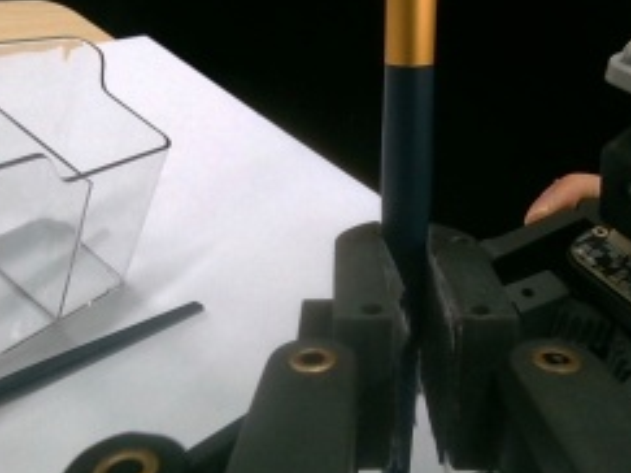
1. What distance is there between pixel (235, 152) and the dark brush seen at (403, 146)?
35.2 cm.
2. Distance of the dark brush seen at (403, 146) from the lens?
7.5 cm.
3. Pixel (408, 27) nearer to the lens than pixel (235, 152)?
Yes.
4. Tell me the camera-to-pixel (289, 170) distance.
42.6 cm.
